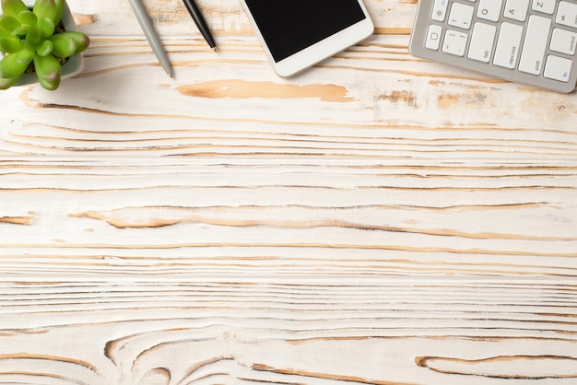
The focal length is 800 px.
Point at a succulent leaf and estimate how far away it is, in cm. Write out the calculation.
Pixel: (48, 71)
Opposite edges: (42, 56), (53, 89)
Apparent size = sqrt((53 - 42)^2 + (89 - 56)^2) = 35 px
Actual size: about 2.2 cm
Depth = focal length * actual size / apparent size = 800 * 2.2 / 35 = 50.3 cm
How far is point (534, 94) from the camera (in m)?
0.580
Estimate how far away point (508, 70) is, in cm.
56.9
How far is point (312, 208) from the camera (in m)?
0.575
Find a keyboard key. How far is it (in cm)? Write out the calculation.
Pixel: (535, 44)
Opposite edges: (529, 73), (540, 17)
Apparent size = sqrt((540 - 529)^2 + (73 - 17)^2) = 57 px
Actual size: about 4.1 cm
Depth = focal length * actual size / apparent size = 800 * 4.1 / 57 = 57.5 cm
